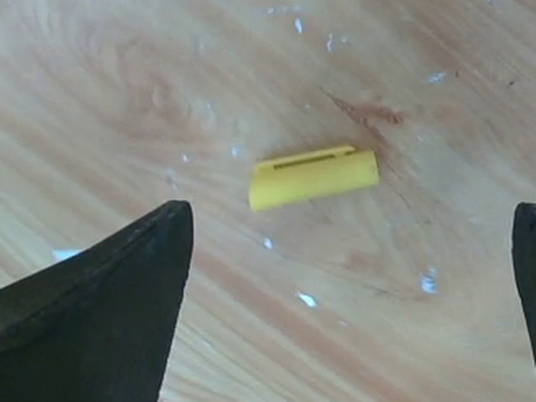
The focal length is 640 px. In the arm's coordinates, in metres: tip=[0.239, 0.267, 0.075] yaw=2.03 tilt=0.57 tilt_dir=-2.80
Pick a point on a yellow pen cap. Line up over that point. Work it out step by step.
Yellow pen cap: pixel (330, 171)
Spot straight below the gripper: (321, 139)
Gap right in the picture ≈ 0.002 m
Gap up in the picture ≈ -0.008 m
Picture right, in the arm's axes = (cos(yaw), sin(yaw)) = (cos(2.03), sin(2.03)) = (-0.443, 0.896)
Picture up, in the arm's axes = (-sin(yaw), cos(yaw)) = (-0.896, -0.443)
Move = gap right × picture right + gap up × picture up = 0.002 × (-0.443, 0.896) + (-0.008) × (-0.896, -0.443) = (0.006, 0.005) m
Target = tip + move = (0.239, 0.267) + (0.006, 0.005) = (0.245, 0.272) m
Length of the move = √(0.006² + 0.005²) = 0.008 m
Lined up before moving (within 0.02 m)? 0.008 < 0.02, so yes
